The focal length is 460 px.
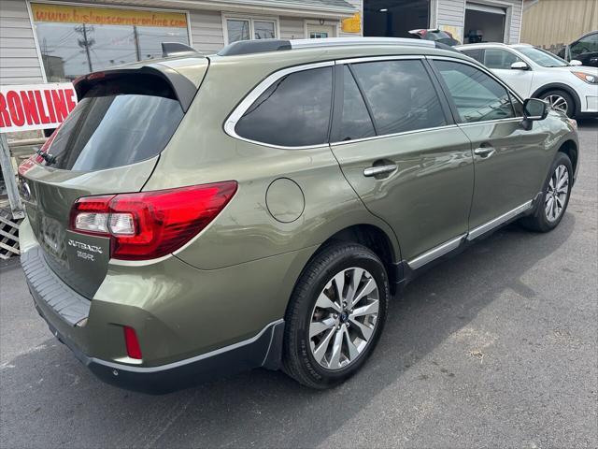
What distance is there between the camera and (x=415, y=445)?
84.8 inches

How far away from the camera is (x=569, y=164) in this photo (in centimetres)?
461

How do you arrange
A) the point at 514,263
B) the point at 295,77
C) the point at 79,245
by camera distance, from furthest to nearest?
the point at 514,263 > the point at 295,77 > the point at 79,245

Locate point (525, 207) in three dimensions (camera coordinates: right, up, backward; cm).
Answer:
(201, 15, -405)

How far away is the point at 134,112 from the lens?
7.04ft

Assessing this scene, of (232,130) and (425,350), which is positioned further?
(425,350)

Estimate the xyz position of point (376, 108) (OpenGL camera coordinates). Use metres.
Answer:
(0.45, 0.68, -2.69)

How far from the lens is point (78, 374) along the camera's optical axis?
2.85m

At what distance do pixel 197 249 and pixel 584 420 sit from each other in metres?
2.04

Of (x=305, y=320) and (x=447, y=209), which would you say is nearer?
(x=305, y=320)

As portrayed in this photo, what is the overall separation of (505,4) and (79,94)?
65.8 ft

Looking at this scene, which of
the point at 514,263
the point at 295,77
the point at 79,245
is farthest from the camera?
the point at 514,263

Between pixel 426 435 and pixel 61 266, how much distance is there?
196cm

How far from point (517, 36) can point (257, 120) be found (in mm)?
21269

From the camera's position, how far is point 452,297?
3.46m

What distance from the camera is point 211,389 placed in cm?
263

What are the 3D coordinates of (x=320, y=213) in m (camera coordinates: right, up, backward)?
(0.10, 0.05, -2.22)

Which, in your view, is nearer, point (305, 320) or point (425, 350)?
point (305, 320)

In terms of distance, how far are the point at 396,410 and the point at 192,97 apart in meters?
1.85

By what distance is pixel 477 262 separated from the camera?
159 inches

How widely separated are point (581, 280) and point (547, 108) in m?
1.43

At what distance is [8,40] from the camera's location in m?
7.52

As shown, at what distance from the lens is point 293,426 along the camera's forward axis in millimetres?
2322
